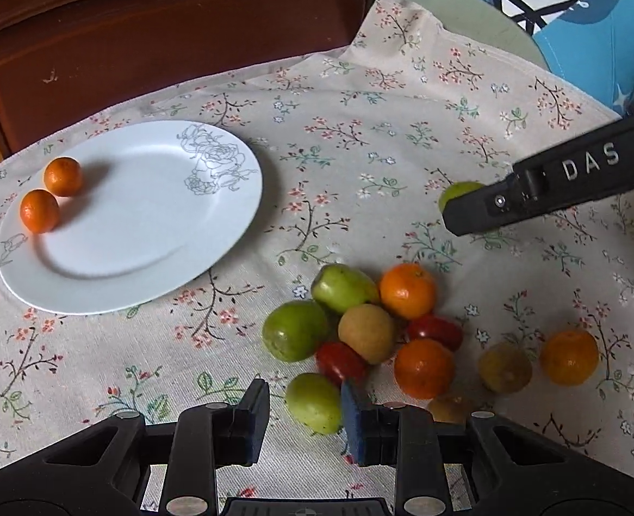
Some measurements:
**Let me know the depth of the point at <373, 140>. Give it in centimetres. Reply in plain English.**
Close to 35.3 cm.

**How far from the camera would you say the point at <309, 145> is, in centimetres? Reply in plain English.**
I'd estimate 34.3 cm.

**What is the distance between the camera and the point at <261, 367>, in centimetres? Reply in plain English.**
It's 20.1 cm away.

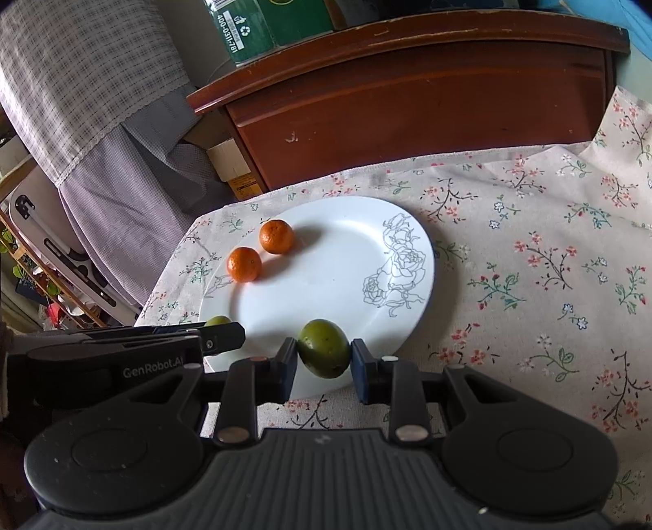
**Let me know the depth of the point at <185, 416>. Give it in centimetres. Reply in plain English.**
Close to 6.4 cm.

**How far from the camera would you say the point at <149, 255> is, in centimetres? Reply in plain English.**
I'd estimate 55.7 cm.

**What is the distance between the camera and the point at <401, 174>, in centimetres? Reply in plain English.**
It's 30.4 cm away.

